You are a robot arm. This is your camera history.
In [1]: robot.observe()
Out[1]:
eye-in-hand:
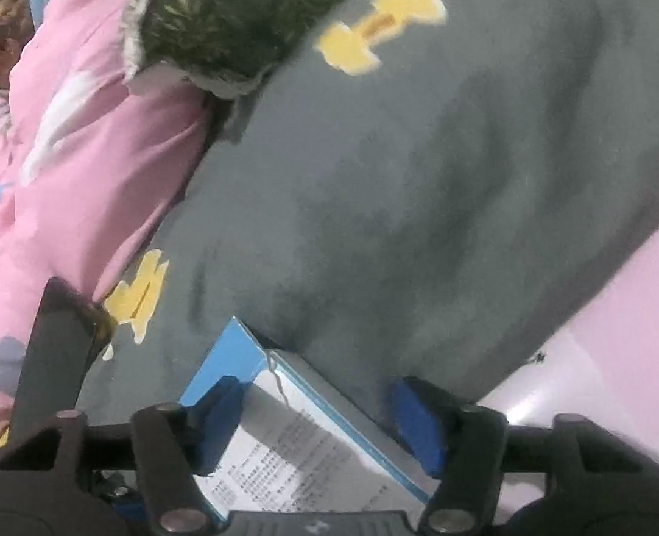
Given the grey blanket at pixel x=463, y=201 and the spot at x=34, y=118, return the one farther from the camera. the spot at x=34, y=118
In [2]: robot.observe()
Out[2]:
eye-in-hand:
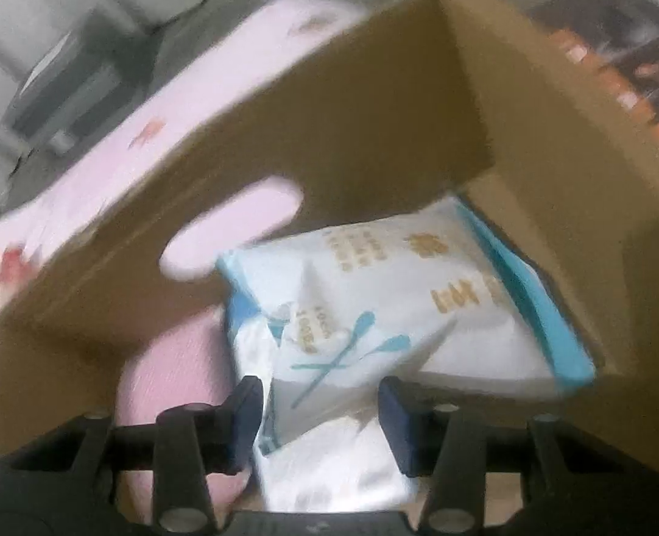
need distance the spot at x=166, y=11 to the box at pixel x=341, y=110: around 224.0 centimeters
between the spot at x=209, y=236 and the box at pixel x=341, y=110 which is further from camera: the spot at x=209, y=236
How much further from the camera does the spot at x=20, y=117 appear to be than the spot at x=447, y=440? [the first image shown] around 31.5 centimeters
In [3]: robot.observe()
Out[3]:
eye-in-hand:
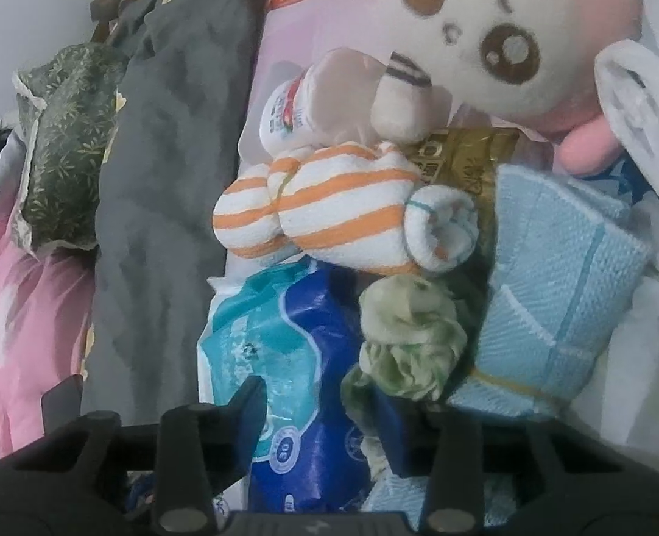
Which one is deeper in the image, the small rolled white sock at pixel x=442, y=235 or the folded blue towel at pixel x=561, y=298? the small rolled white sock
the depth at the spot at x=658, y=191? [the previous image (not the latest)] around 7.6 centimeters
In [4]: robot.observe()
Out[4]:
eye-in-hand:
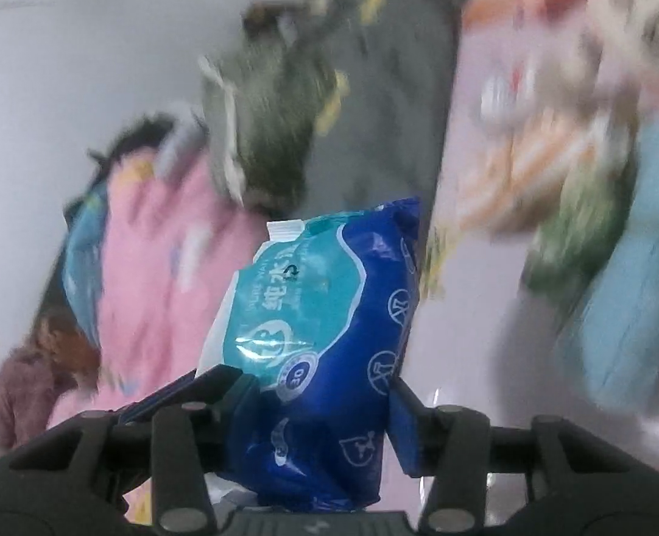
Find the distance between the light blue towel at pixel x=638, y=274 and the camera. around 17.0 centimeters
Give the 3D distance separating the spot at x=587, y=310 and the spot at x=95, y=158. around 241.6 centimeters
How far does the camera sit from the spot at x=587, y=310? around 18.1 centimeters
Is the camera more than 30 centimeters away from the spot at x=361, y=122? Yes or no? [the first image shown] no
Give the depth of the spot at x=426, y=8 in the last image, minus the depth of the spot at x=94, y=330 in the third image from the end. 21.2 centimeters
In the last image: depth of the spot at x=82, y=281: around 114.6 centimeters
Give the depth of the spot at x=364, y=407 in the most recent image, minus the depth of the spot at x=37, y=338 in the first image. -15.0 centimeters
